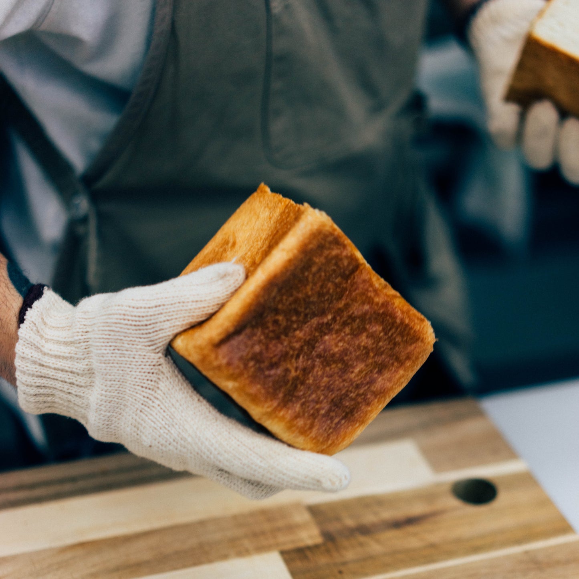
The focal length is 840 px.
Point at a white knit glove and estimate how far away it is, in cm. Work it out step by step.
Position in the image: (150, 388)
Opposite edges: (29, 309), (333, 490)
Size in pixels = √((333 - 29)² + (490 - 309)²) = 354 px
True size ≈ 21.0 cm
Depth = focal length · true size / size in pixels = 840 · 21.0 / 354 = 49.8 cm
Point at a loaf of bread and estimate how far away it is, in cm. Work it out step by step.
Position in the image: (303, 327)
Opposite edges: (236, 212), (364, 427)
Size in pixels = √((364 - 236)² + (427 - 212)²) = 250 px
True size ≈ 14.6 cm
Depth = focal length · true size / size in pixels = 840 · 14.6 / 250 = 49.1 cm
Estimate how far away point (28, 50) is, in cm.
57.8
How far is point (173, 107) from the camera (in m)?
0.596
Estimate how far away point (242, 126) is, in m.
0.637
